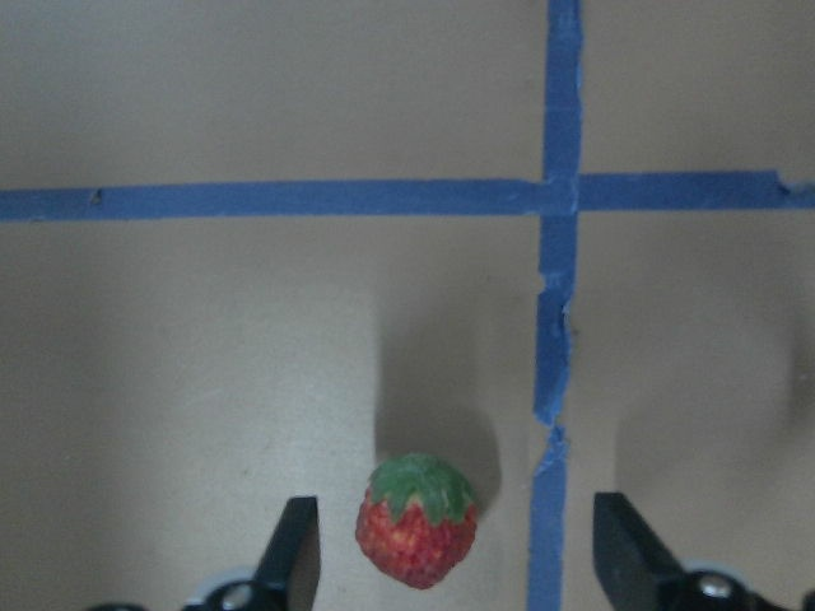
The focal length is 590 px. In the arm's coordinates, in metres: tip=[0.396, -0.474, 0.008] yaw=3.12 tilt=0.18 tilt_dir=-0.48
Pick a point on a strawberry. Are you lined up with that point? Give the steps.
Strawberry: pixel (417, 512)
Going straight down, the gripper lands at: (454, 520)
Error right in the image ≈ -0.007 m
Error up in the image ≈ 0.008 m
Image right, in the arm's axes = (cos(yaw), sin(yaw)) = (cos(3.12), sin(3.12)) = (-1.000, 0.022)
Image up, in the arm's axes = (-sin(yaw), cos(yaw)) = (-0.022, -1.000)
Move = error right × image right + error up × image up = -0.007 × (-1.000, 0.022) + 0.008 × (-0.022, -1.000) = (0.007, -0.008) m
Goal = tip + move = (0.396, -0.474) + (0.007, -0.008) = (0.403, -0.482) m
Length of the move = √(0.007² + (-0.008)²) = 0.011 m
Lined up (within 0.02 m)? 0.011 < 0.02, so yes
